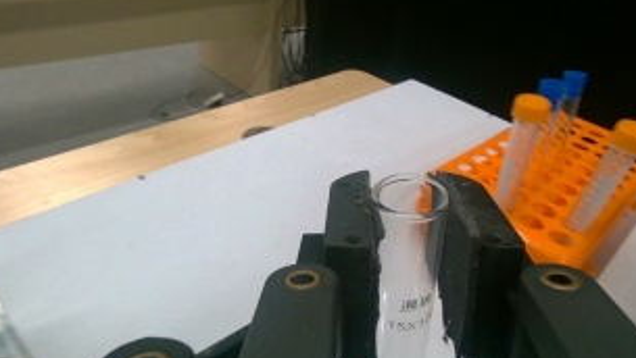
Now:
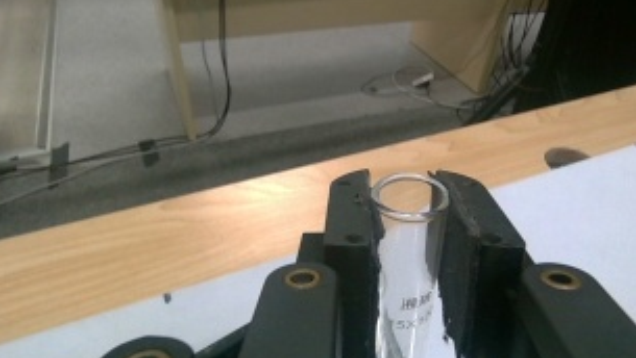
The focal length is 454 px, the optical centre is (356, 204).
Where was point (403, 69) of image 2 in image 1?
[194, 91]
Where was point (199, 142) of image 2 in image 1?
out of view
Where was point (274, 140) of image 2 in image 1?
hidden
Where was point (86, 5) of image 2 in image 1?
out of view
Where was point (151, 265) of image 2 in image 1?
out of view
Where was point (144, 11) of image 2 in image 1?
out of view
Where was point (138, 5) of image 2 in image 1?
out of view
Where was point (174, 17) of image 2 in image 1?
out of view
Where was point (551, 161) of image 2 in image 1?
[248, 139]
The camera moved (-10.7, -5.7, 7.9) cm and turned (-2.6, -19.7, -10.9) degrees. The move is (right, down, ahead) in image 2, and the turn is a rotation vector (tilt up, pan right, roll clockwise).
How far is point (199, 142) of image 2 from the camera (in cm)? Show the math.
Same point in image 1: out of view, so can't triangulate
Depth by eye ~ 153.2 cm
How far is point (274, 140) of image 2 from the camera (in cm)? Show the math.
Same point in image 1: hidden, so can't triangulate
Depth by eye ~ 157.3 cm
